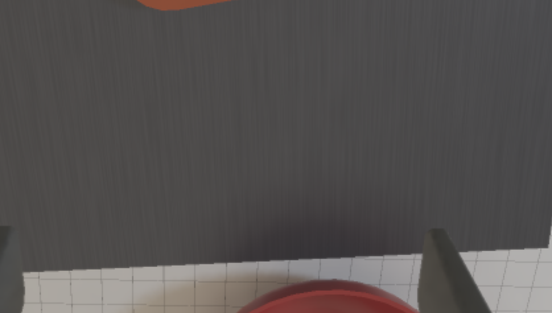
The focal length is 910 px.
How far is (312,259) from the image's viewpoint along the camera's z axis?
1.768 feet

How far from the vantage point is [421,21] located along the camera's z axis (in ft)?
1.537

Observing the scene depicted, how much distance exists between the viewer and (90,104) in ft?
1.573

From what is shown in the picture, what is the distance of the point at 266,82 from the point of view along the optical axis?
48.0 centimetres

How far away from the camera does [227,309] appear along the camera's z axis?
55.3cm

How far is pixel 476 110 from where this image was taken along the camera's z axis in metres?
0.496

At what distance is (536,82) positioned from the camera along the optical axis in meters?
0.490
